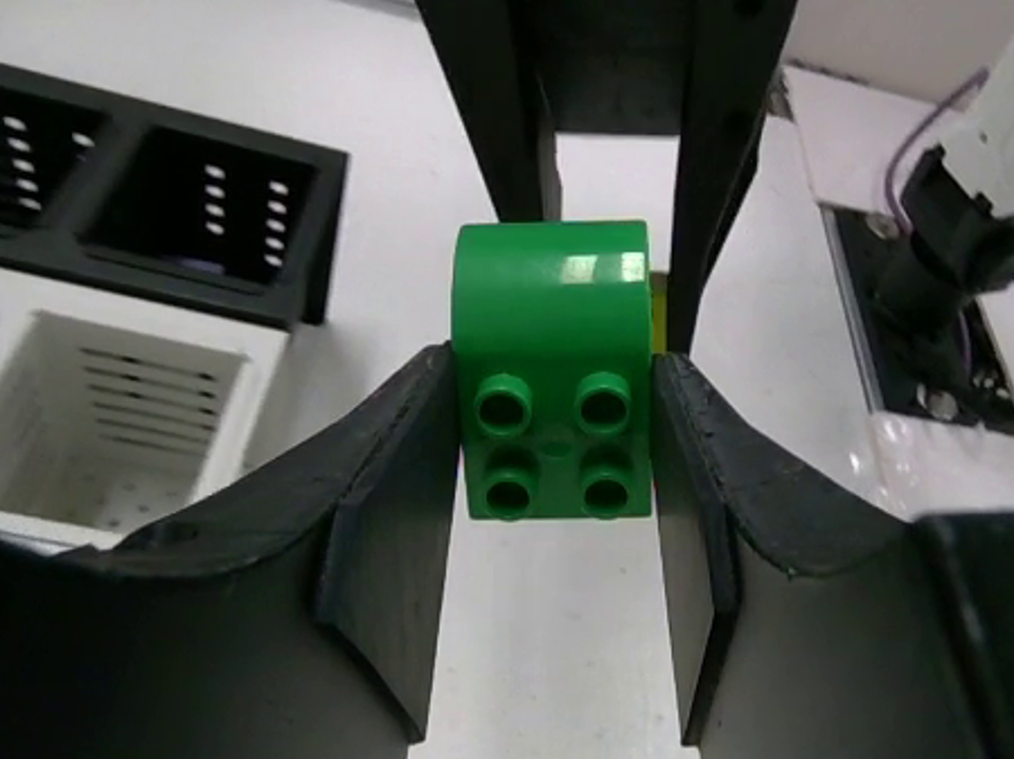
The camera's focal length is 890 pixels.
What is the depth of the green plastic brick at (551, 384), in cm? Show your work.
Actual size ≈ 4.9 cm
Edge pixels: (549, 223), (554, 516)
Size in pixels = √((554 − 549)² + (516 − 223)²) = 293 px
Depth = focal length × actual size / size in pixels = 890 × 4.9 / 293 = 14.9 cm
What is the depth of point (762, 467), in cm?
9.3
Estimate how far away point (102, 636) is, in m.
0.047
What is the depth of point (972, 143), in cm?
53.0
